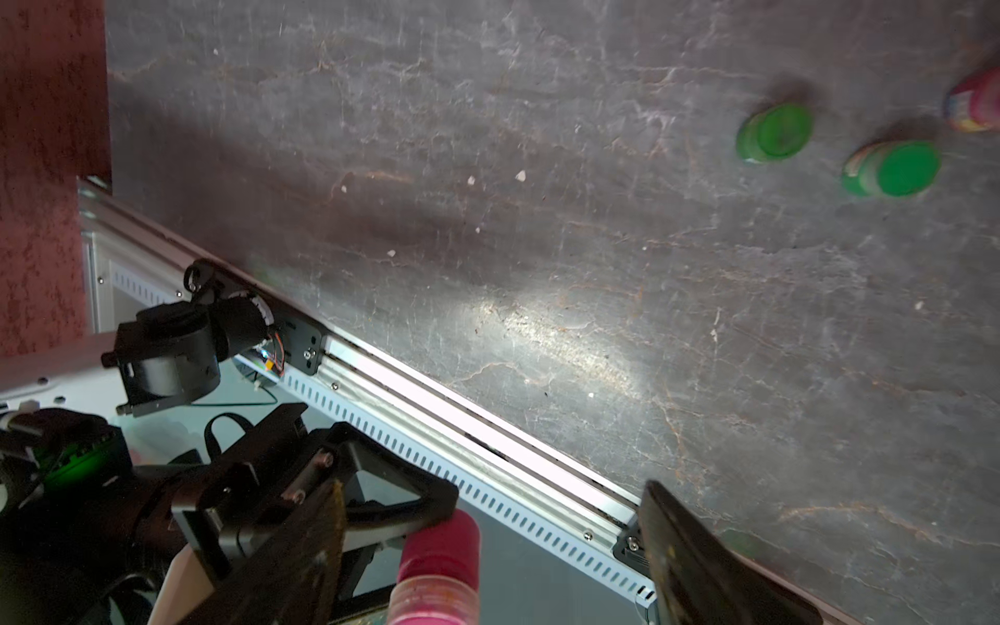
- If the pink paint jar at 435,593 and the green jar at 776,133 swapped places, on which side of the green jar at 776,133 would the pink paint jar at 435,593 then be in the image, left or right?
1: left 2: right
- 2
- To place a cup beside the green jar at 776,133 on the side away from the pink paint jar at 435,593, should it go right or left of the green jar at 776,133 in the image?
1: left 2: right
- 2
